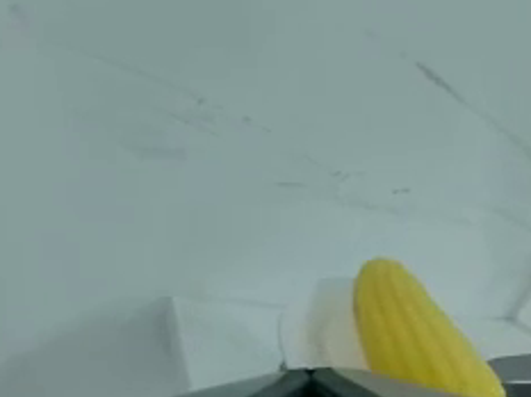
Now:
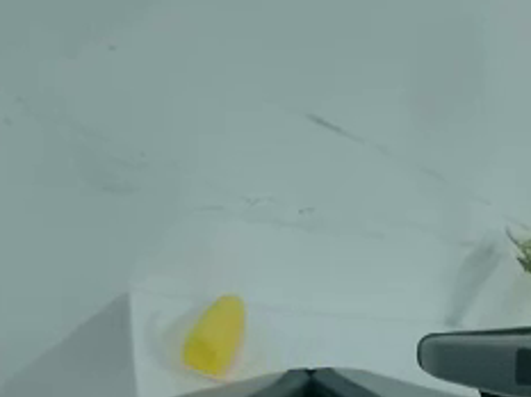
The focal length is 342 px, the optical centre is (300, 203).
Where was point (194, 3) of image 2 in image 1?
out of view
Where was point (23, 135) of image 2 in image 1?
[21, 65]
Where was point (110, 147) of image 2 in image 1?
[155, 87]
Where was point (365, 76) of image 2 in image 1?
[484, 25]
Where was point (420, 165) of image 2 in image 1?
[519, 141]
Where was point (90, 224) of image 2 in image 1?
[119, 203]
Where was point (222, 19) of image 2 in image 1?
out of view
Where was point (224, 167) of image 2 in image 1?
[314, 127]
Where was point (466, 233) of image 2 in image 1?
out of view
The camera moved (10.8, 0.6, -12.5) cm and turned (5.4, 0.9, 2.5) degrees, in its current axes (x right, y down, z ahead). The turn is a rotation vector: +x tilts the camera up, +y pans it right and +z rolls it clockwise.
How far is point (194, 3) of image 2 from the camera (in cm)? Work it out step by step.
Match in image 1: out of view, so can't triangulate
Depth by eye: about 37.4 cm
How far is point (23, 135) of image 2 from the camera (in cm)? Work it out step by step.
Match in image 1: (21, 65)
Lens distortion: too large to triangulate
Depth by eye: about 33.1 cm
